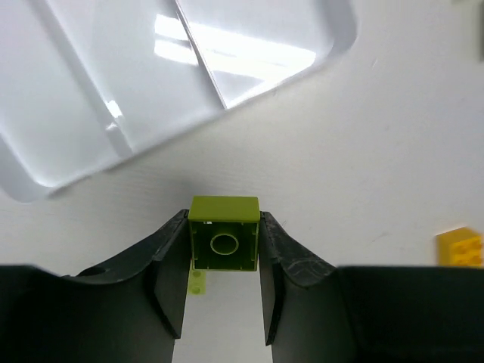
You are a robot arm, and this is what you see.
Is a leftward sweep from the image centre the one that risks meeting the white tray seen at [104, 79]?
Answer: yes
Was the camera aimed too far right to have the white tray seen at [104, 79] centred?
Answer: yes
